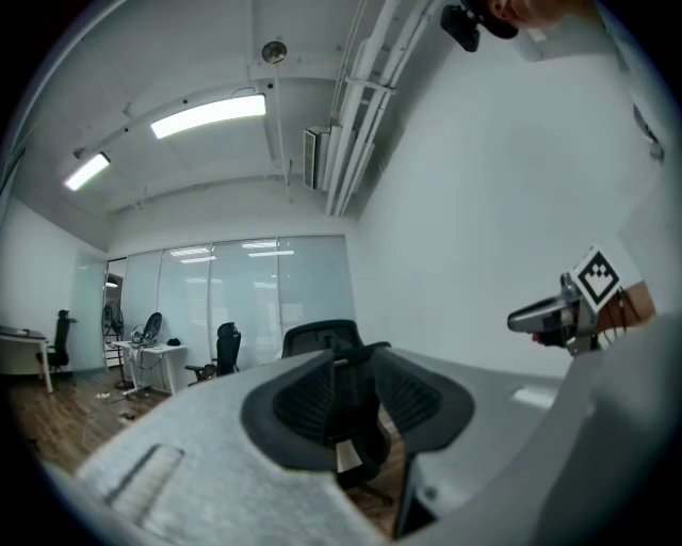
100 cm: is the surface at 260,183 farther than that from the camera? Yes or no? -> yes
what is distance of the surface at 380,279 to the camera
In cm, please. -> roughly 200.0 cm
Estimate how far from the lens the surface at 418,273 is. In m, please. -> roughly 1.305 m
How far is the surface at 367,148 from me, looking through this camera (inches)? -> roughly 56.8 in
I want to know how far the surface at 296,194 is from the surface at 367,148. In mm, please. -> roughly 1543 mm
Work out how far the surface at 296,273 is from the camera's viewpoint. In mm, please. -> roughly 2256 mm
